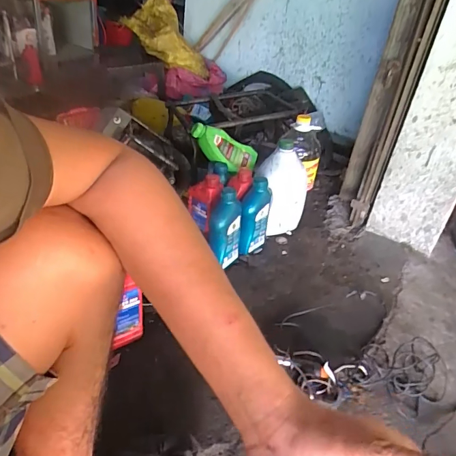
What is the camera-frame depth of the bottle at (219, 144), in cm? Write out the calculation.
Opposite edges: (190, 130), (254, 168)
Physical span parallel to the image plane ≈ 23.6 cm
Span in the image = √((254 - 190)² + (168 - 130)²) = 74 px
Focal length ≈ 390 px
Depth = focal length · physical span / span in the image = 390 · 23.6 / 74 = 124.4 cm
